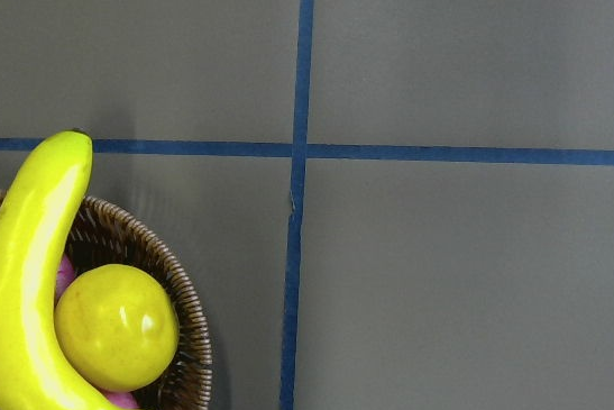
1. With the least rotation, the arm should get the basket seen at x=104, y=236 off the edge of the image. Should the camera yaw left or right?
right
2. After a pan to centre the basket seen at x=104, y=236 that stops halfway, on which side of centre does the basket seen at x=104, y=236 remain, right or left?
left
